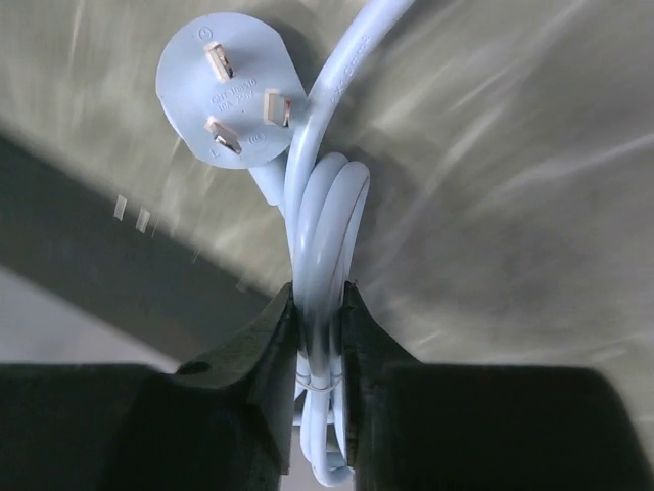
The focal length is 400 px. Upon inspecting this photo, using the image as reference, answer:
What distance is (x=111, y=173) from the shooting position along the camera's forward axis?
168mm

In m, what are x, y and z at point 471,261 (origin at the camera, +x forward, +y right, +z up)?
(0.140, 0.048, -0.006)

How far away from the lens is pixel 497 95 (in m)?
0.102

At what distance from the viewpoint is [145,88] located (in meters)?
0.134

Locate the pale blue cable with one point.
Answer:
[325, 256]

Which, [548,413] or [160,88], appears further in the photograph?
[160,88]

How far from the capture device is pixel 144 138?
0.489ft

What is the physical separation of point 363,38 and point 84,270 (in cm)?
20.5

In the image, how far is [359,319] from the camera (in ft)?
0.347

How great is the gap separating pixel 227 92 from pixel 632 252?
124 mm

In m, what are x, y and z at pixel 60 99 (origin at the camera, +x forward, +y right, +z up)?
(0.149, -0.103, 0.054)

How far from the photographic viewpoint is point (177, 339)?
9.63 inches

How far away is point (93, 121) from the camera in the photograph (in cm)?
15.1

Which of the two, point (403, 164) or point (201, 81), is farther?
point (403, 164)

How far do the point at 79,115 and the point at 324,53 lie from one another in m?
0.104

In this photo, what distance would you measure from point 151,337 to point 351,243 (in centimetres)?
18.0

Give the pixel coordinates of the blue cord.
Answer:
(325,205)

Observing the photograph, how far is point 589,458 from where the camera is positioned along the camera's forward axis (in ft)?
0.096

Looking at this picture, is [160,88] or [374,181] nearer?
[160,88]
